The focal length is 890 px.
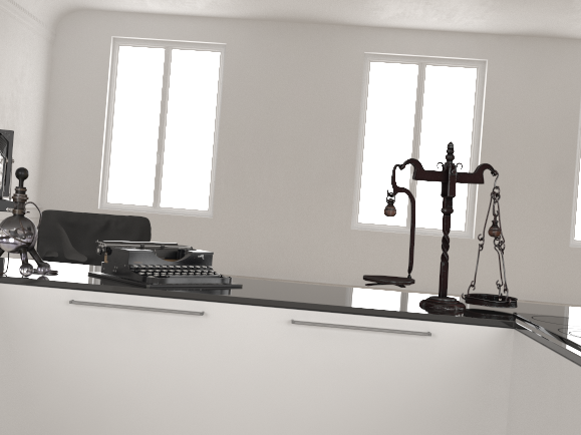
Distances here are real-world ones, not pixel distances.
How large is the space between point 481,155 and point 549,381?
448 inches

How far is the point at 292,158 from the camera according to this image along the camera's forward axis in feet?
43.3

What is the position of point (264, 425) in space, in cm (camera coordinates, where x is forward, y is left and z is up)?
(245, 7, -57)

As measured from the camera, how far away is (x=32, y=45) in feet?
39.8

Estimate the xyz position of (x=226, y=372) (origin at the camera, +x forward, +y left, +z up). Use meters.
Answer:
(2.44, 0.18, -0.43)

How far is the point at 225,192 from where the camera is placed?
13.2 meters

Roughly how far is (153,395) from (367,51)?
11.2m

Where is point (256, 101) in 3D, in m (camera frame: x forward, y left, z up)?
(13.18, 0.51, 1.73)

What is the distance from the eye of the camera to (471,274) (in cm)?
1323

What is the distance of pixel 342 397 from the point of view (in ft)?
8.02

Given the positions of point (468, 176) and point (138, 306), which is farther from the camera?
point (468, 176)

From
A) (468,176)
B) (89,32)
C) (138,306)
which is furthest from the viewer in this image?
(89,32)

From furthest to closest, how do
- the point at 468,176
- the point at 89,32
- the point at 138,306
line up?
the point at 89,32 > the point at 468,176 > the point at 138,306

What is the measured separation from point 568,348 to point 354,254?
11223 millimetres

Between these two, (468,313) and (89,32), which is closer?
(468,313)

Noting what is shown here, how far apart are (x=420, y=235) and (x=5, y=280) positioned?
11117mm

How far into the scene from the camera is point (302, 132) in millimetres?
13189

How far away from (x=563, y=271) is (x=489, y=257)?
106 cm

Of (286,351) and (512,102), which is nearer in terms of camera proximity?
(286,351)

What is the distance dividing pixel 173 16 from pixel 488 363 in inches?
452

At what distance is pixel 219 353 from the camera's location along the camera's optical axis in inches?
96.2

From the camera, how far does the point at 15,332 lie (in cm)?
244

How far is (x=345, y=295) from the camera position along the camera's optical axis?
9.01ft
